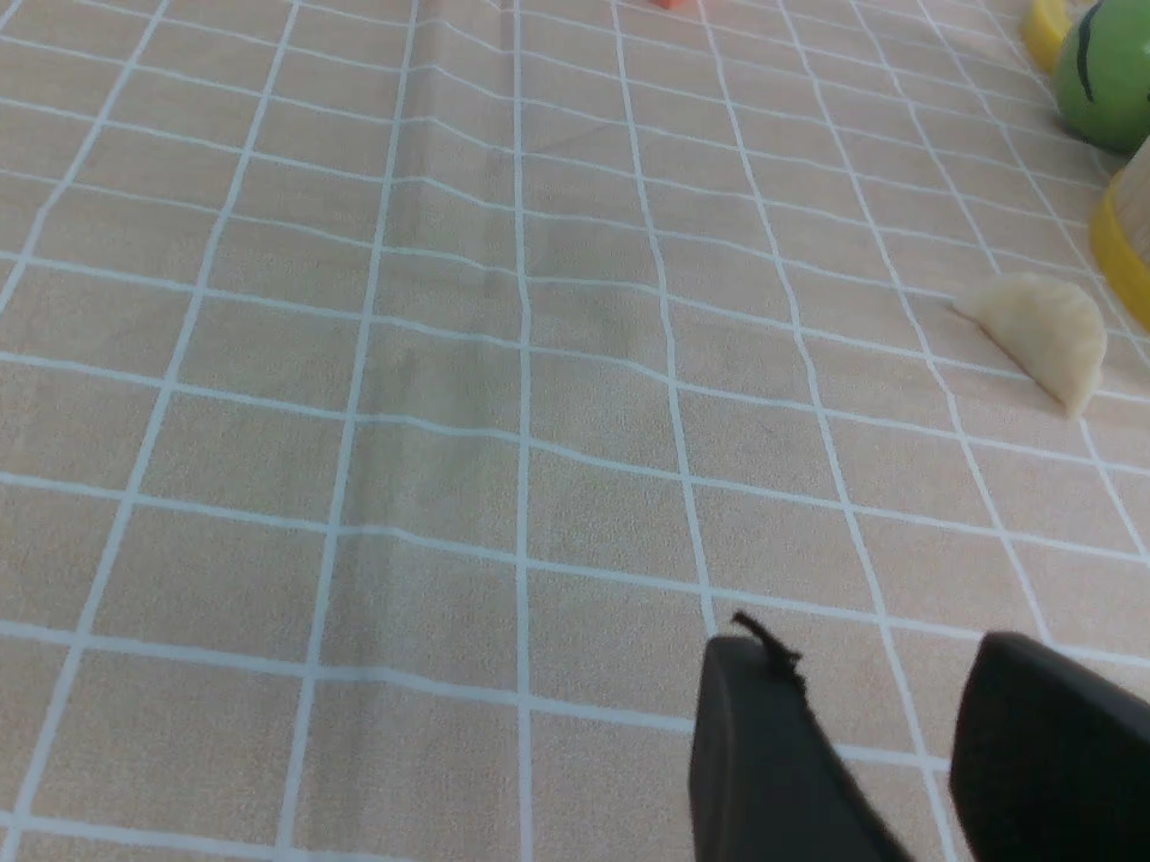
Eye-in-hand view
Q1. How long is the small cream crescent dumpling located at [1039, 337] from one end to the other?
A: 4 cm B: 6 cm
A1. B

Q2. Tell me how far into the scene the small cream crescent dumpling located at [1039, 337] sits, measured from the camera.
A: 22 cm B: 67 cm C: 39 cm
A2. C

